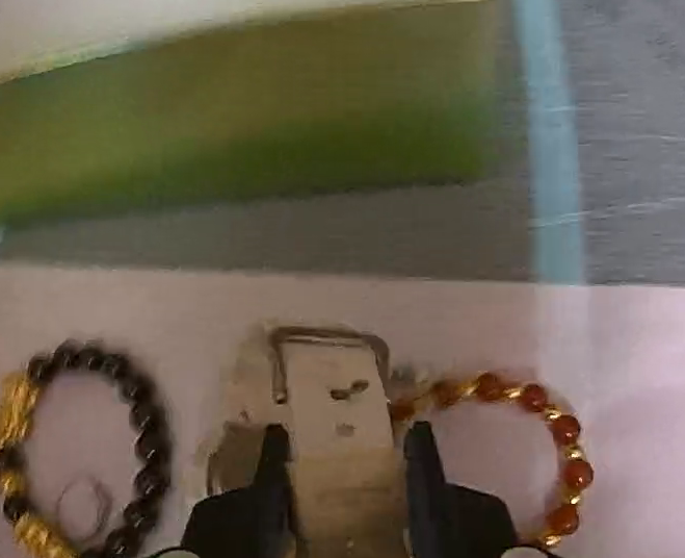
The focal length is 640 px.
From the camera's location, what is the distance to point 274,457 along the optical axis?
0.359 ft

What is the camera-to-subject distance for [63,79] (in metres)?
0.159

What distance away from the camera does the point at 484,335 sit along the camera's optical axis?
178mm

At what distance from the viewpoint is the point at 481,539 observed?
0.278ft

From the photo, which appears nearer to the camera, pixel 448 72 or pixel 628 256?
pixel 448 72

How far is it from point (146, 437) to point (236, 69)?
104mm

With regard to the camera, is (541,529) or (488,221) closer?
(541,529)

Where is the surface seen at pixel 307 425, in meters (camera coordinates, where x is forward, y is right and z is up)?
(0.124, -0.007, -0.029)

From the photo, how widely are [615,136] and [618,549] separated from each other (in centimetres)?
13.5

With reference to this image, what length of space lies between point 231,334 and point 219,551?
0.109 m

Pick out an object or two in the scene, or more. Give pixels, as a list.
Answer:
- metal watch band (337, 438)

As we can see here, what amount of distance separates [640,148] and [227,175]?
0.456 ft

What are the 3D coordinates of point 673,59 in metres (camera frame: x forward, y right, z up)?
(0.213, 0.127, 0.085)

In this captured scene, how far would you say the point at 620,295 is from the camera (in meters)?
0.176

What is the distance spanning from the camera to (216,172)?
7.84 inches

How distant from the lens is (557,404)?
0.164 meters

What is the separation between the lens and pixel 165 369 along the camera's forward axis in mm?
188

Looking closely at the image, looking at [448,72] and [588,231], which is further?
[588,231]
